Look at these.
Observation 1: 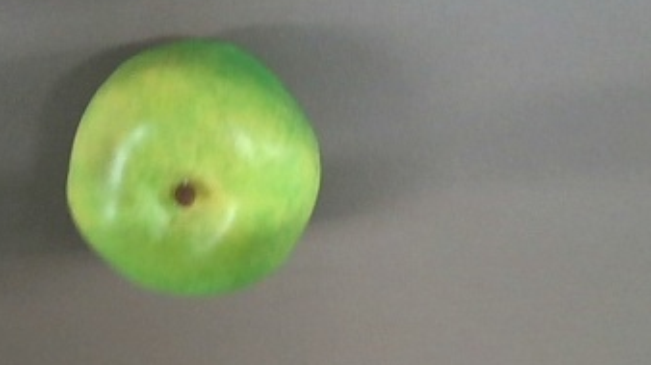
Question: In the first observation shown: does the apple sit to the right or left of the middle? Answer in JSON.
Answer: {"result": "left"}

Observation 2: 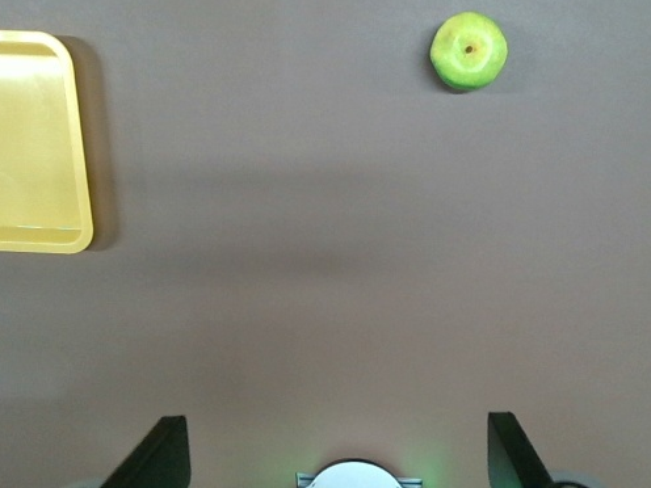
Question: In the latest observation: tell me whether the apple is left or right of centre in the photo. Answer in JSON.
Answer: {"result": "right"}

